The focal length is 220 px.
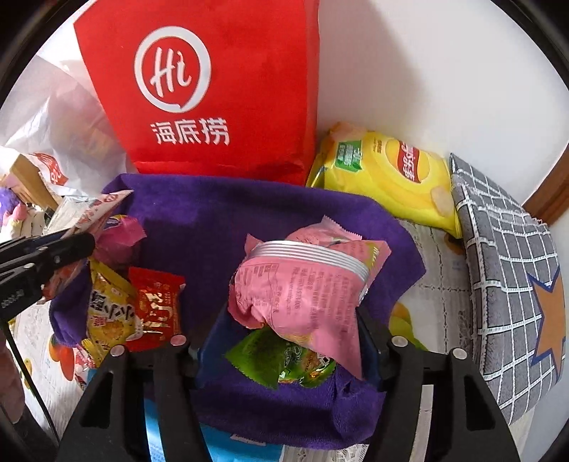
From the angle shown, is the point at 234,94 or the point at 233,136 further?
the point at 233,136

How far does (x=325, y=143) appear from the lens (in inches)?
8.97

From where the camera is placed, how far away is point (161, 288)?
0.16 meters

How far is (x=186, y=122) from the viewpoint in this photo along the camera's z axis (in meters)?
0.16

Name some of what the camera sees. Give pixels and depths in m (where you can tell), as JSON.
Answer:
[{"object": "grey checked cushion", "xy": [505, 267]}, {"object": "red paper bag", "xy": [213, 89], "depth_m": 0.130}, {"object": "puffy pink packet", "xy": [302, 291], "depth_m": 0.084}, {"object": "green packet", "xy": [277, 359], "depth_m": 0.109}]

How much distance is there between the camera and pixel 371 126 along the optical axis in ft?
0.79

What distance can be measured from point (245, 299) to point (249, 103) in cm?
13.7

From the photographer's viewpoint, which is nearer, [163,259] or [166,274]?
[166,274]

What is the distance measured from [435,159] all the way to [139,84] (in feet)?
1.09

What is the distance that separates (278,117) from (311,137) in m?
0.06

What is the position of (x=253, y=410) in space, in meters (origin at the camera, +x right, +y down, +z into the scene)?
(-0.027, 0.127, 0.127)

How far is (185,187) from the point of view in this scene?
0.22 m

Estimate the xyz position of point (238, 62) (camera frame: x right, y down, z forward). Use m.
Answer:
(-0.035, -0.122, 0.110)

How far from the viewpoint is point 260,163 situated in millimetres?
188

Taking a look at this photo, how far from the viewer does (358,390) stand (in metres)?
0.11

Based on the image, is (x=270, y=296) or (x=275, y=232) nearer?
(x=270, y=296)

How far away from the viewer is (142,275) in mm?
152

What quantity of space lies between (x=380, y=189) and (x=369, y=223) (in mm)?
43
